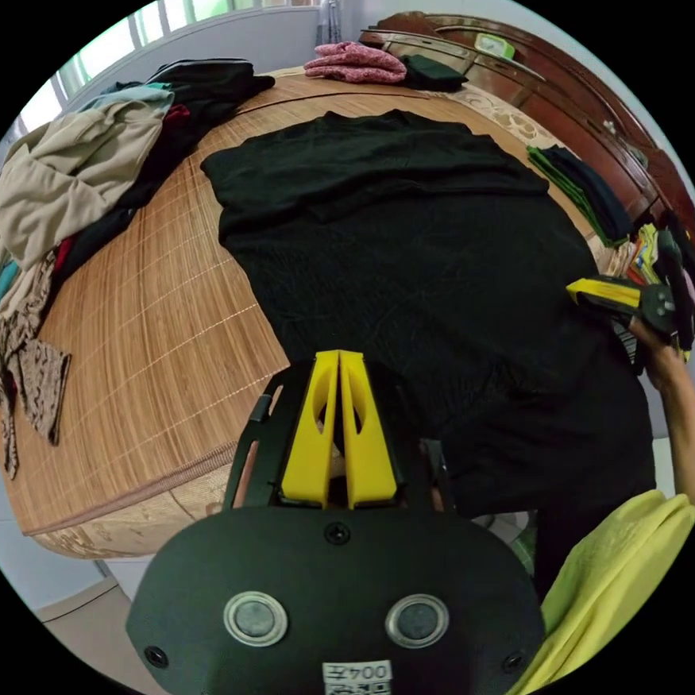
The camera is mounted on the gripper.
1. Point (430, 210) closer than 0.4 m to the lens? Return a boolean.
true
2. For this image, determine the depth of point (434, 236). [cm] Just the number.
23.8
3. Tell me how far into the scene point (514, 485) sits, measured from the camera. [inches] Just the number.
6.7
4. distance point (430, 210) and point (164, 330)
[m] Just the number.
0.351
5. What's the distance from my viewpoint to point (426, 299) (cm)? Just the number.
21.3
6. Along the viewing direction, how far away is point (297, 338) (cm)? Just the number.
20.0
